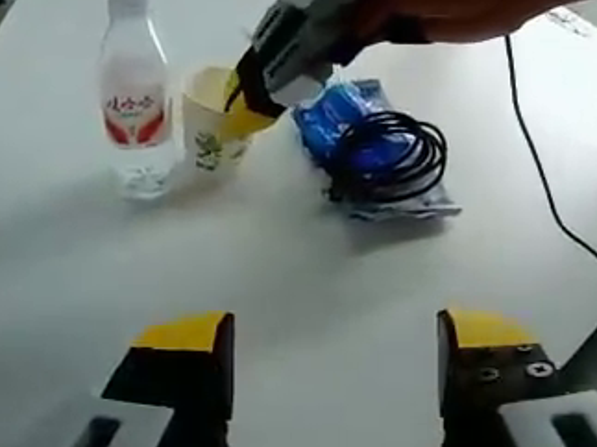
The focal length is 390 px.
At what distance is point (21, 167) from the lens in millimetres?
309

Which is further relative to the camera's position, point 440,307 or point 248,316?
point 440,307

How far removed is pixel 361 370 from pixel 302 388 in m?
0.04

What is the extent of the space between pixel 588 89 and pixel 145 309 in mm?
950

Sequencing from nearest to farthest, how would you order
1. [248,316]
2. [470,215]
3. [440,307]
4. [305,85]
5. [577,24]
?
[305,85] → [248,316] → [440,307] → [470,215] → [577,24]

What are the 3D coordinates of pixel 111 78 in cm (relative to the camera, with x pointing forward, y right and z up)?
(22.2, -12.5, 8.8)

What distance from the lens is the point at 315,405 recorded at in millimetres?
230

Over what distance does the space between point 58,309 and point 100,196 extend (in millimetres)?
112

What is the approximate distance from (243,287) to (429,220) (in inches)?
7.13

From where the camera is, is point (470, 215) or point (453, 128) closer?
point (470, 215)

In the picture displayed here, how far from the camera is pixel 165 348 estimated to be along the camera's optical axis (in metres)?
0.10

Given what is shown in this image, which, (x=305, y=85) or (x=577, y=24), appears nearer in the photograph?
(x=305, y=85)

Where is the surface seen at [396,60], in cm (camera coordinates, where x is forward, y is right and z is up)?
(57.2, 15.7, 26.1)

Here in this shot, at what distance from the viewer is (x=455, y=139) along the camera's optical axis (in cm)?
44.2

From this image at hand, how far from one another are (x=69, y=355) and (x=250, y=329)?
128mm

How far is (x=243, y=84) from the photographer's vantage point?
25.2 centimetres

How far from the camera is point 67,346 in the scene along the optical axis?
0.22 meters

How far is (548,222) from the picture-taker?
0.36 meters

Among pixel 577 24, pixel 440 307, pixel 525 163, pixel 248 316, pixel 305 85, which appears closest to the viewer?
pixel 305 85

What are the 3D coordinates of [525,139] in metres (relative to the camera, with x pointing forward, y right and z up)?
(0.473, 0.320, 0.108)

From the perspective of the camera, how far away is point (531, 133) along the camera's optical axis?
1.587 ft

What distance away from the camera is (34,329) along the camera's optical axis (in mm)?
222

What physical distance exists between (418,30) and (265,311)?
0.21m
